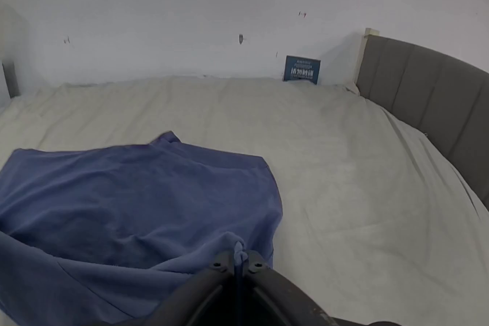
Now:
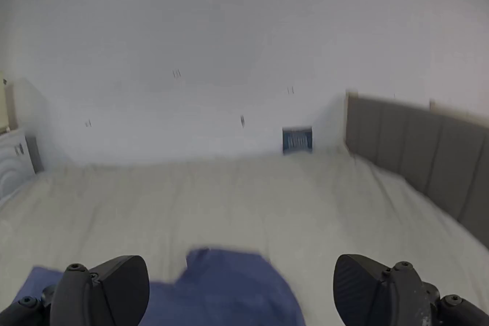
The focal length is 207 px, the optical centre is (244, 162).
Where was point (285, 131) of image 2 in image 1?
[289, 59]
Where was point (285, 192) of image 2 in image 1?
[281, 119]
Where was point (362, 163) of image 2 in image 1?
[374, 108]
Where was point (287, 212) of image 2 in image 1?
[282, 142]
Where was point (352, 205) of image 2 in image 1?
[365, 150]
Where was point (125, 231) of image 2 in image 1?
[73, 151]
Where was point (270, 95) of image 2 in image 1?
[278, 15]
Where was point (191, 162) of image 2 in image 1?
[174, 79]
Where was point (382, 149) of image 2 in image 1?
[402, 98]
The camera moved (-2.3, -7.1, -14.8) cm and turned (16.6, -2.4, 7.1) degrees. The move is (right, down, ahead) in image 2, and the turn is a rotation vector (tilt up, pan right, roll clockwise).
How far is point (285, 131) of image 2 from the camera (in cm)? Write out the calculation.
Same point in image 1: (289, 59)
Lens distortion: too large to triangulate
Depth ≈ 116.3 cm
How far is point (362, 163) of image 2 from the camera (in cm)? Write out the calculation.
Same point in image 1: (374, 108)
Lens distortion: too large to triangulate
Depth ≈ 83.6 cm
